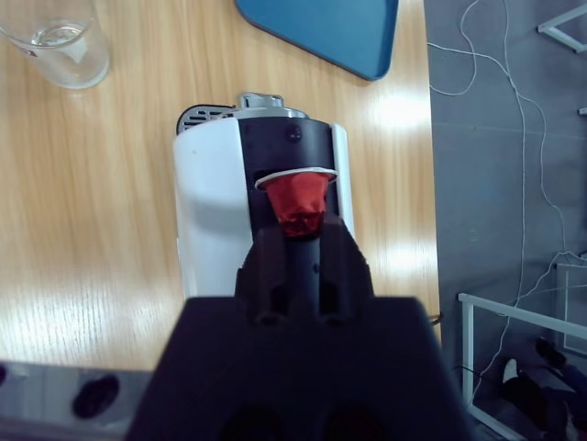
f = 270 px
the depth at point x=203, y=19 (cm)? 30.5 cm
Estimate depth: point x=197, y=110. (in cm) 28.9 cm
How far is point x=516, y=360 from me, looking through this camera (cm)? 197.2 cm
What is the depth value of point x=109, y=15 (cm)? 26.7 cm
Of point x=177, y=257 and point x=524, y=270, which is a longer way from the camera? point x=524, y=270
